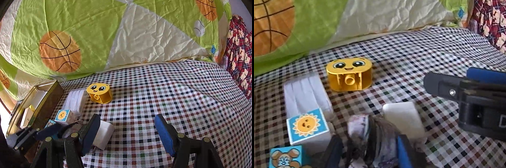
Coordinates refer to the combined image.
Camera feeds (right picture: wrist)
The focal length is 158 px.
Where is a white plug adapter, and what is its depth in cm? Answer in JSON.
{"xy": [403, 119], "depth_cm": 15.1}
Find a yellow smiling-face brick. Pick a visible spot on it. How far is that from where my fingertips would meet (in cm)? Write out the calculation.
Where the fingertips would meet: at (368, 140), depth: about 13.1 cm
Yellow smiling-face brick: at (348, 74), depth: about 20.2 cm
Forward = object depth - fingertip depth = 20.2 - 13.1 = 7.1 cm
Right of the fingertips: about -2.5 cm
Down from the fingertips: about -6.7 cm
Straight-line distance = sqrt(forward^2 + right^2 + down^2) = sqrt(7.1^2 + (-2.5)^2 + (-6.7)^2) = 10.1 cm
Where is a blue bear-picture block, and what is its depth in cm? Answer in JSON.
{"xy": [285, 161], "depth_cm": 10.7}
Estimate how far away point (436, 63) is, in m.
0.27
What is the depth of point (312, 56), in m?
0.29
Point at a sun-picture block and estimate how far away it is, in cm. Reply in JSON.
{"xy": [307, 126], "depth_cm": 13.4}
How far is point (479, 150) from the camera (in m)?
0.14
